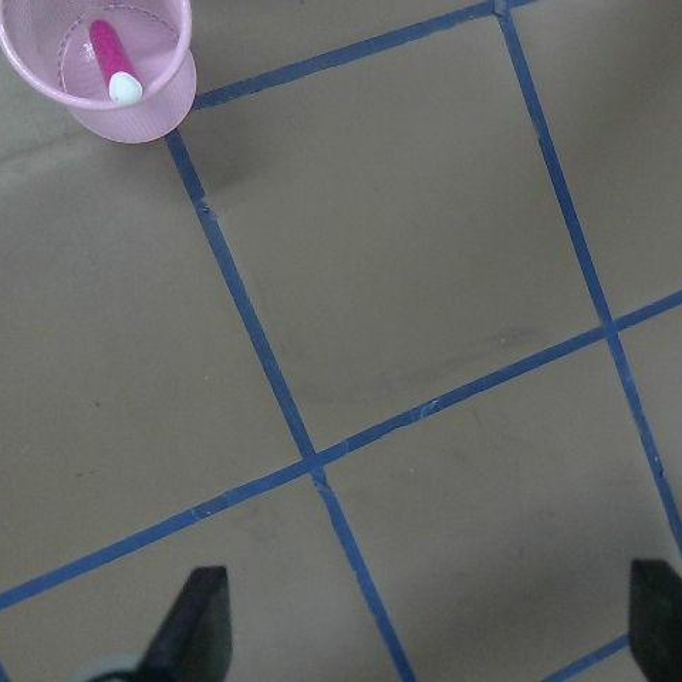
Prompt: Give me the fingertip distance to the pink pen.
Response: My estimate: 25.8 cm.

